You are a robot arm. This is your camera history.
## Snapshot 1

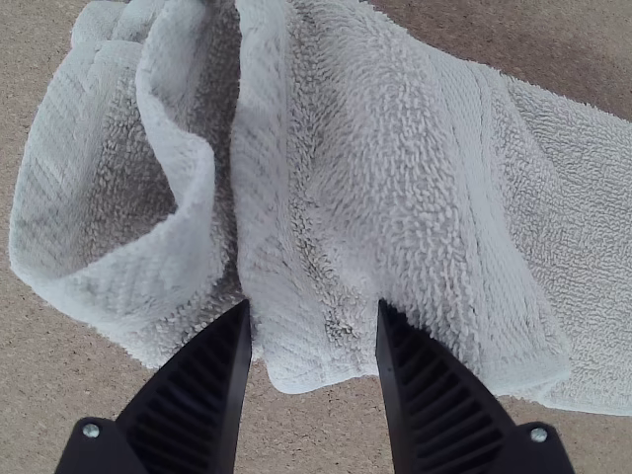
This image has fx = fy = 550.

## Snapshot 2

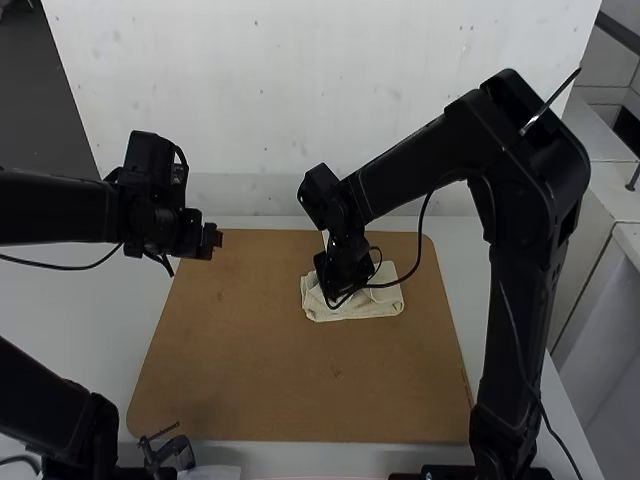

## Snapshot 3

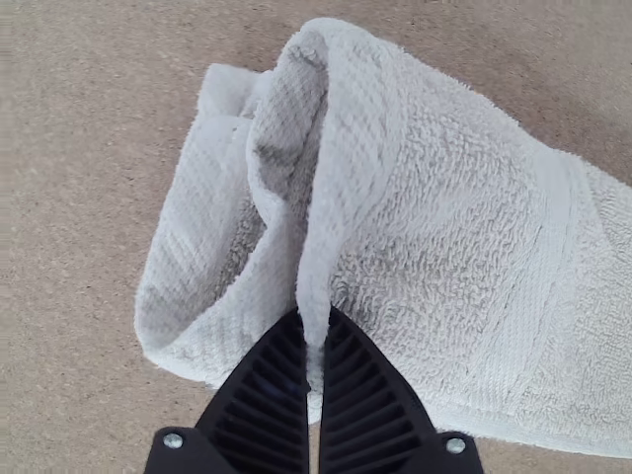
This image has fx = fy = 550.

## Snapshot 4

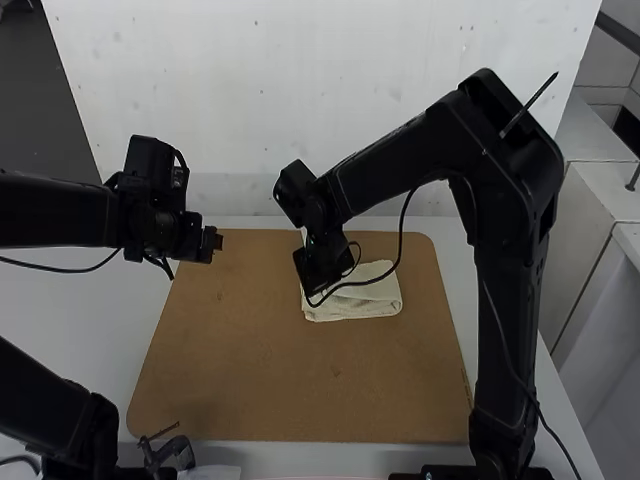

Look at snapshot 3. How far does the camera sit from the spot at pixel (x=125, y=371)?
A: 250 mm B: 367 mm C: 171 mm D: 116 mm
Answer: C
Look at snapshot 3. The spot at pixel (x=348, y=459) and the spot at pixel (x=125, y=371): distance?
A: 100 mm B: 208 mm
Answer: A
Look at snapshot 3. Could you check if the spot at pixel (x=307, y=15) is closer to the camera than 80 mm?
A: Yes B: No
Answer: B
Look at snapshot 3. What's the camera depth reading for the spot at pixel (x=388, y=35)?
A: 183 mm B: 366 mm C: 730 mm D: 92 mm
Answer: A
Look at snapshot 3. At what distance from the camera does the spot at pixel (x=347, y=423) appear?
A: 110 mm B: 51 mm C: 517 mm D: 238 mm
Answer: A
